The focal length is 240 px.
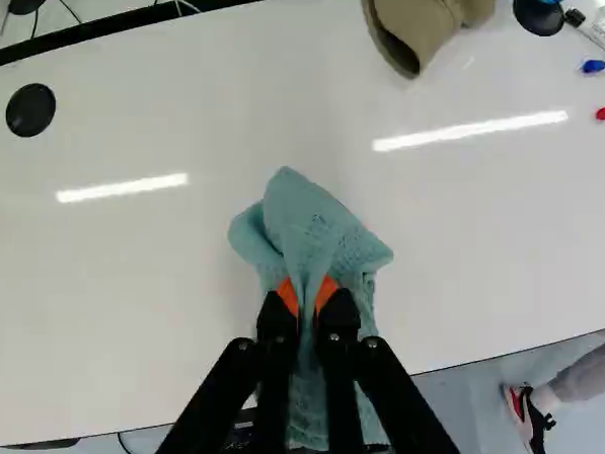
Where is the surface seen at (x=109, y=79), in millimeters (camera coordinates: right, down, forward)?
(-294, -225, 378)

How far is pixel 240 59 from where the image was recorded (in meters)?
0.379

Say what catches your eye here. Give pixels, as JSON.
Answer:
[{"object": "blue marker", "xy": [593, 65]}]

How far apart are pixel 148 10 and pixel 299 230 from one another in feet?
1.521

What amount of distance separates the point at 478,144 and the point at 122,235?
0.534m

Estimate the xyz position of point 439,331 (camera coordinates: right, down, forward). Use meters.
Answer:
(0.190, 0.146, 0.326)

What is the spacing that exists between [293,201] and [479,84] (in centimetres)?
36.8

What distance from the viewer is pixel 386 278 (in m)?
0.335

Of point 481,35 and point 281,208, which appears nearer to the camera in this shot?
point 281,208

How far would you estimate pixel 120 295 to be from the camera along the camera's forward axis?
33.6cm

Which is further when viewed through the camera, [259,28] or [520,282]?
[259,28]

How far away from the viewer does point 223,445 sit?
99 mm

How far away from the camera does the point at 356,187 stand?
352 mm

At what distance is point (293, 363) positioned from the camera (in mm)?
130

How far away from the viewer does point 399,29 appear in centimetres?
35.2

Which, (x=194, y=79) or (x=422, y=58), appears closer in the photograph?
(x=422, y=58)

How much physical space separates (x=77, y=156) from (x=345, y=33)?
44.2cm

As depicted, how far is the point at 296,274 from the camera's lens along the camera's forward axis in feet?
0.561
